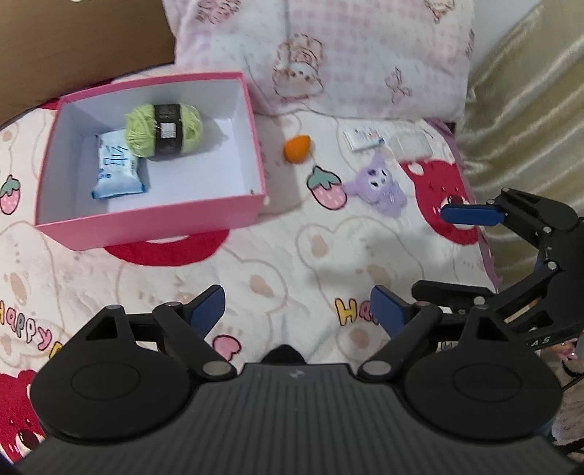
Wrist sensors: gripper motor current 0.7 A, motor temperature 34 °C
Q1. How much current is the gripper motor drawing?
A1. The gripper motor is drawing 0.7 A.

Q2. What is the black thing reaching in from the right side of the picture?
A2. A robot arm

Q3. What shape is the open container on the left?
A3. It is rectangular.

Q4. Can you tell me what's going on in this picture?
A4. A black robotic gripper hovers over a bed with cartoon-patterned bedding, where a pink box holds a green item and a blue-and-white packet, with a few small items lying nearby and another robot arm at the right.

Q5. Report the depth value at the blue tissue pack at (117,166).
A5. I'd say 0.333 metres.

